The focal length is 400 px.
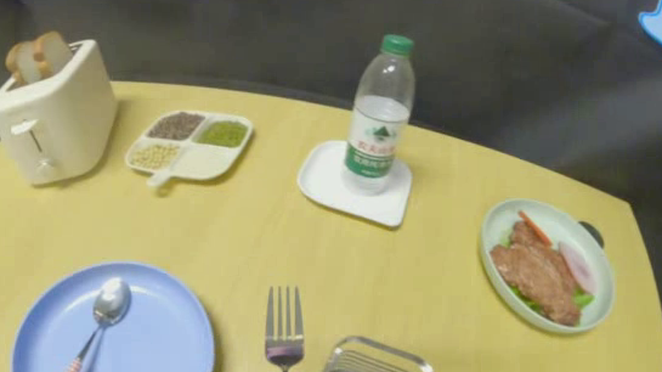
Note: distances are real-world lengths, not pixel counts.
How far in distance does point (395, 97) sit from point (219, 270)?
287 mm

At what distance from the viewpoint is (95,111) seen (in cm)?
51.6

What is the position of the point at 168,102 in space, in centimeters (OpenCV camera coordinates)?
(-28.4, -18.7, 67.1)

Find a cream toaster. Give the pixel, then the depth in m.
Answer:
[52,117], 0.415 m

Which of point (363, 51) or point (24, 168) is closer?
point (24, 168)

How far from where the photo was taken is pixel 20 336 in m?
0.271

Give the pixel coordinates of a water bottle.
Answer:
(379,116)

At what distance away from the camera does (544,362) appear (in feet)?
1.153

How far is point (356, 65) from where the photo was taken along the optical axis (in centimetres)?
68.2

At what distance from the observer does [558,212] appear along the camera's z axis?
0.506 m

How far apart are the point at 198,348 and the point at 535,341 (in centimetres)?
36.0

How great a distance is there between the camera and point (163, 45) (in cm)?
72.5

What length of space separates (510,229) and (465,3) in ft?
1.321

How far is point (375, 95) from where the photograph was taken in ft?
1.406

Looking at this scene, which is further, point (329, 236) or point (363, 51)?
point (363, 51)

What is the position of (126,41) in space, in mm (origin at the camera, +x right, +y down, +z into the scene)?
(-411, -385, 726)

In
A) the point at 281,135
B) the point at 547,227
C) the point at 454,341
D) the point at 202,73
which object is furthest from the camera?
the point at 202,73

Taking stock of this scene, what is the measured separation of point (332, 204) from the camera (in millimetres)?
493

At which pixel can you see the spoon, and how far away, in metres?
[85,354], 0.284 metres

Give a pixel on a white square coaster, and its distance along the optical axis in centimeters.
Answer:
(348, 193), 52.0 centimeters

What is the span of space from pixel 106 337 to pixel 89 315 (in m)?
0.036
